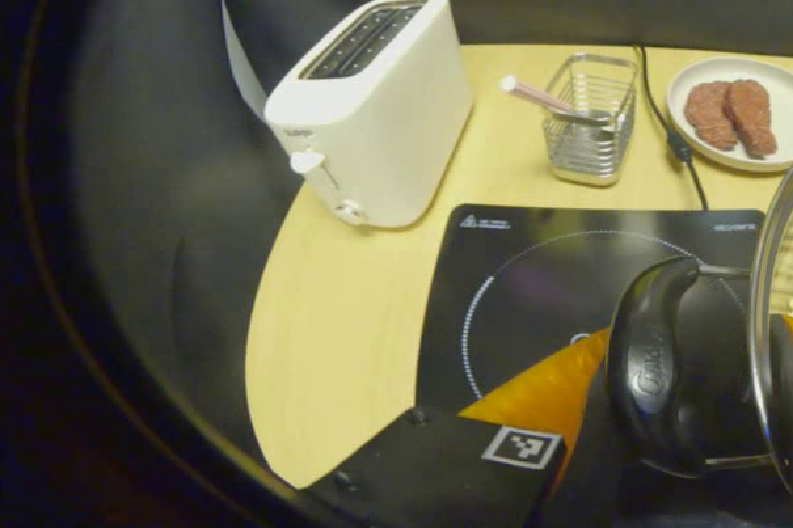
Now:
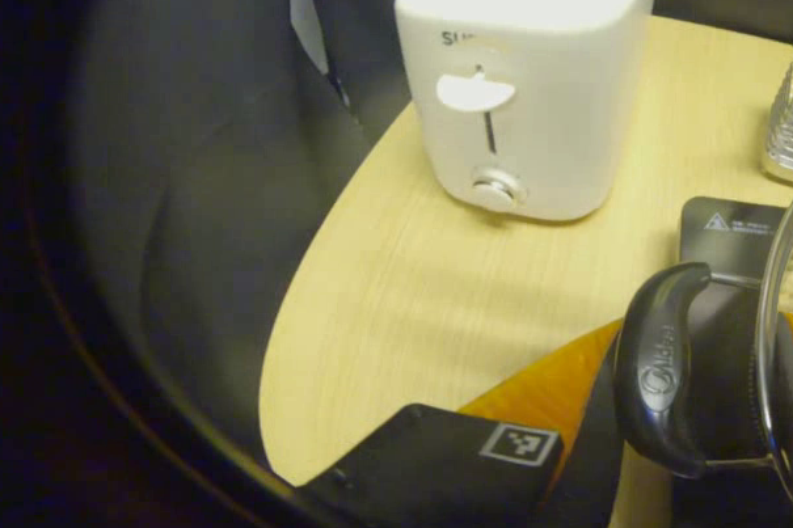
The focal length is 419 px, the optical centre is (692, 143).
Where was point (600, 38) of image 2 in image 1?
[351, 121]
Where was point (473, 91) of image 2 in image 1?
[306, 160]
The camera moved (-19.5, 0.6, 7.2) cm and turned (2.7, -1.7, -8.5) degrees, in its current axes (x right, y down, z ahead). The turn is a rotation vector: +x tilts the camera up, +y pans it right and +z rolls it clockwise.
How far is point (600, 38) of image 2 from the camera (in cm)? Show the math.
Same point in image 1: (351, 121)
Lens distortion: too large to triangulate
Depth by eye ≈ 16.3 cm
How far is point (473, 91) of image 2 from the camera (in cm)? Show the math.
Same point in image 1: (306, 160)
Lens distortion: too large to triangulate
Depth by eye ≈ 15.6 cm
